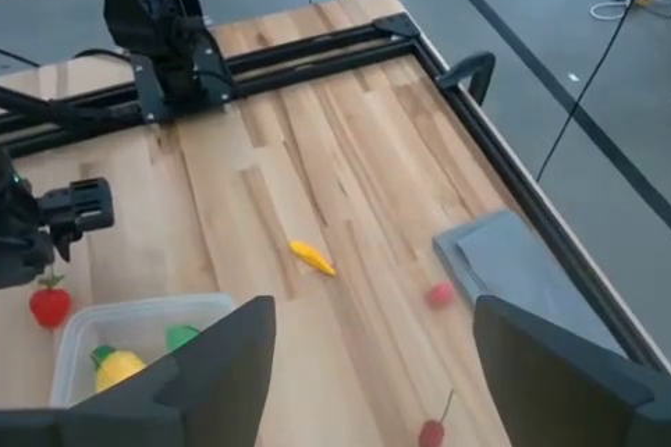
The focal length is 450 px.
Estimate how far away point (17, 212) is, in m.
0.384
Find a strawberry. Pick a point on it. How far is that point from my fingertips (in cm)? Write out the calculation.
Where the fingertips would meet: pixel (382, 309), depth: about 10.9 cm
Strawberry: pixel (50, 300), depth: about 48.8 cm
Ahead = object depth - fingertip depth = 48.8 - 10.9 = 37.9 cm
Right of the fingertips: about -32.4 cm
Down from the fingertips: about 5.6 cm
Total distance = sqrt(ahead^2 + right^2 + down^2) = sqrt(37.9^2 + (-32.4)^2 + 5.6^2) = 50.2 cm
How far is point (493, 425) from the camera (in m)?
0.446
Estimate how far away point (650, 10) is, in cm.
216.7
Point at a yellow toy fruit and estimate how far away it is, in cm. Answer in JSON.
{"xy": [117, 364], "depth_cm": 44.0}
